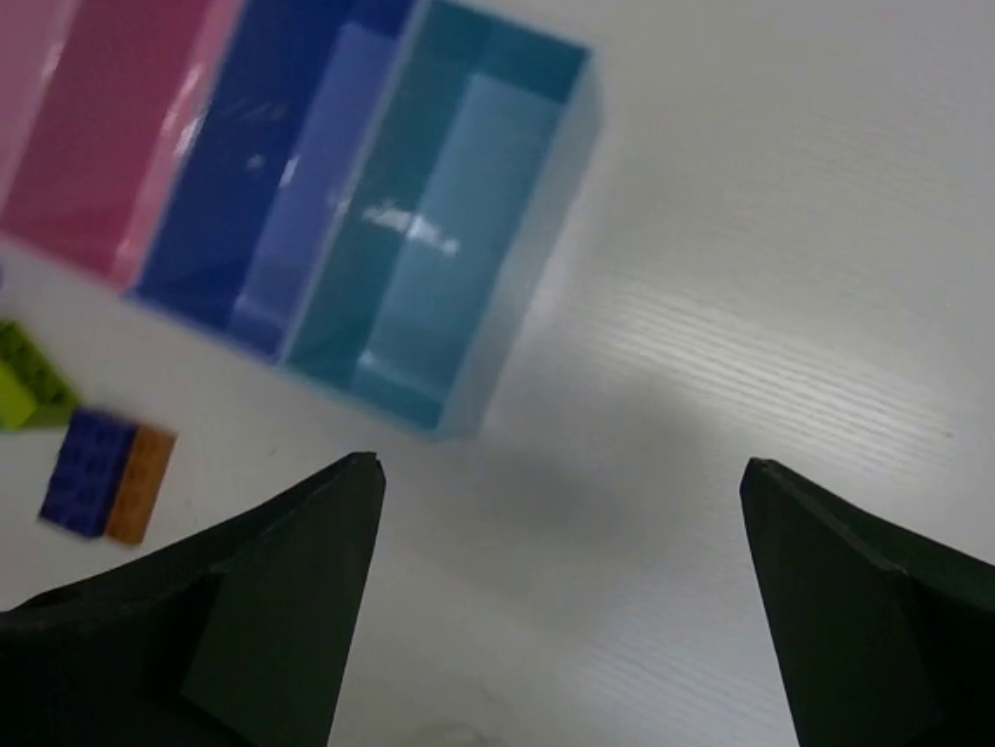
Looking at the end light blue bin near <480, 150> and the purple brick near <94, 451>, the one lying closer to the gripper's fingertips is the end light blue bin.
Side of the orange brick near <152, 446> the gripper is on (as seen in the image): right
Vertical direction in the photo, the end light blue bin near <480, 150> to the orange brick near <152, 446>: down.
